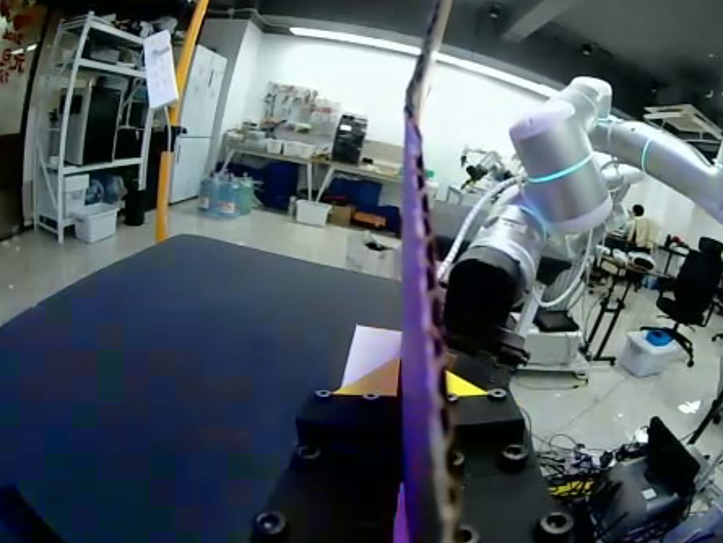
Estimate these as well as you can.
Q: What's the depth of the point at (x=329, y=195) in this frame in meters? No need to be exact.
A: 4.5
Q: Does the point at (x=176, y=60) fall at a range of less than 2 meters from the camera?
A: no
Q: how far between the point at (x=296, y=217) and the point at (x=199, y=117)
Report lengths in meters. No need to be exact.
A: 1.8
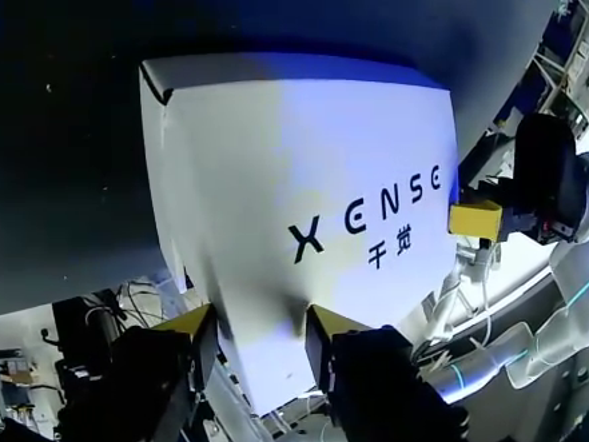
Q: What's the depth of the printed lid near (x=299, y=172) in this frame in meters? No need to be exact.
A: 0.1
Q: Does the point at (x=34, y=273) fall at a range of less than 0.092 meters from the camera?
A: no
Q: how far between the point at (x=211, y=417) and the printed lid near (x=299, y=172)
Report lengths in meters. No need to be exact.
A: 1.1
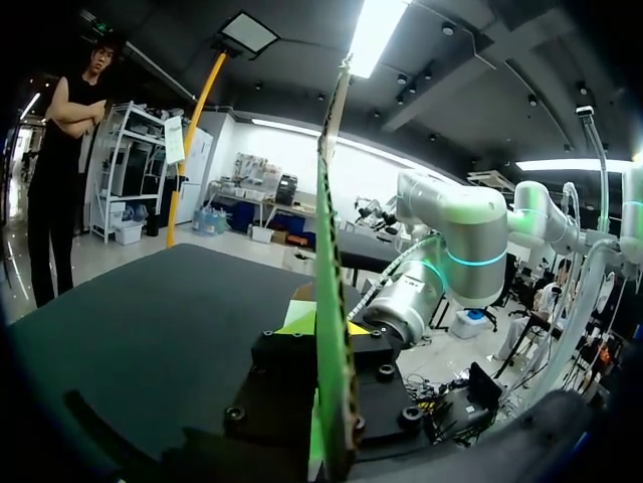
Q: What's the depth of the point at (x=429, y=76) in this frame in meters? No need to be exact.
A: 2.0
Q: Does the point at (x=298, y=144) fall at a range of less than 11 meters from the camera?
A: yes
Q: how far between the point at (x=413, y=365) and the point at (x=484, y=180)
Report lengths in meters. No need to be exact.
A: 4.3
